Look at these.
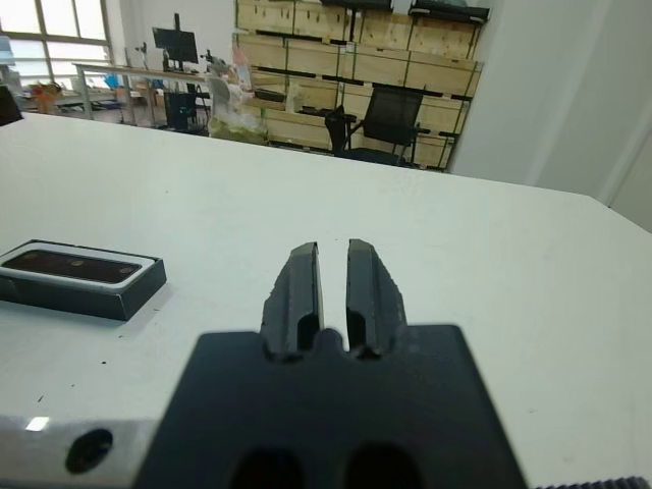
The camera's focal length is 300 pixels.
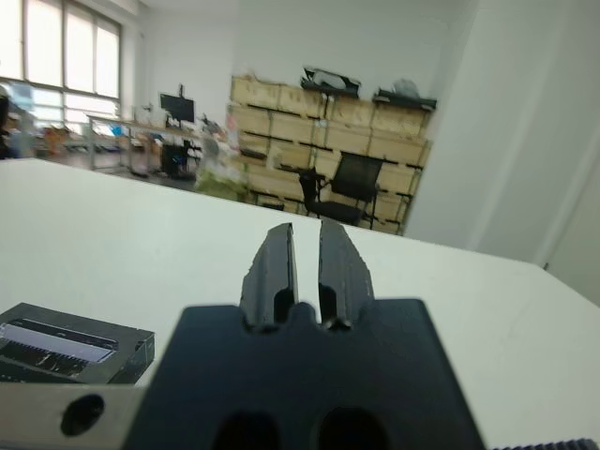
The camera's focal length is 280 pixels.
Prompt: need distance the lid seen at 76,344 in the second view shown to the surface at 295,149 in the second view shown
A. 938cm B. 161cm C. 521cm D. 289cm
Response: D

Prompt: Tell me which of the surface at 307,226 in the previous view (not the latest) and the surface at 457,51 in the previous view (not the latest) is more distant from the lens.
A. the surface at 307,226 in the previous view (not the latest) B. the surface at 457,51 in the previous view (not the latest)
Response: B

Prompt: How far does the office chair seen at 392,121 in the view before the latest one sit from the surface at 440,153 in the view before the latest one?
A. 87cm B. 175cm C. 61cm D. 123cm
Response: C

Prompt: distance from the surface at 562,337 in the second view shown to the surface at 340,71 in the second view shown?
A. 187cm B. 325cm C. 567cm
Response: B

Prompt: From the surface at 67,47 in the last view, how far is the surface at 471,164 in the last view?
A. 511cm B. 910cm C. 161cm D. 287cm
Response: A

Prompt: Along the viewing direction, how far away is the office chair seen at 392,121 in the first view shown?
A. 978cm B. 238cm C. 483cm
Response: B

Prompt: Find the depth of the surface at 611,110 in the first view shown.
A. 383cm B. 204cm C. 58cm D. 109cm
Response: B

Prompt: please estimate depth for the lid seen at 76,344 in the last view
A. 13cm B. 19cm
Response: B

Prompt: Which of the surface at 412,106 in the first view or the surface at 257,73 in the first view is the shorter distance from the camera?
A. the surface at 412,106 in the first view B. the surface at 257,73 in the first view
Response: A

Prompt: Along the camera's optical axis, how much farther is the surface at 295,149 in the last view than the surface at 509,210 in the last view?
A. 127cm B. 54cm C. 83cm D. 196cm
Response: B

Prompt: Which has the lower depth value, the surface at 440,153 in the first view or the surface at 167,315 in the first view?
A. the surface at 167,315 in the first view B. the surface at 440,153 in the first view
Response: A

